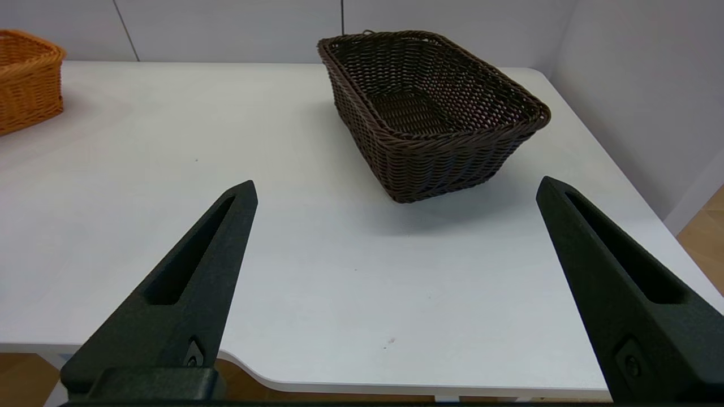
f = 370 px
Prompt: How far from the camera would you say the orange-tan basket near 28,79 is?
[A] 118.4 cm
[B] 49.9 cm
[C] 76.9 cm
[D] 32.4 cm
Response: [B]

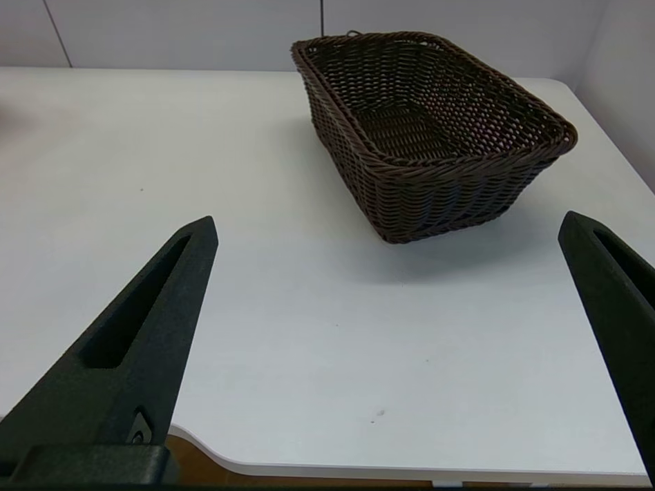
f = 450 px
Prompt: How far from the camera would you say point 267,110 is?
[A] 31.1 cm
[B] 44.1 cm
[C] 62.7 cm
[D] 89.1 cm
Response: [C]

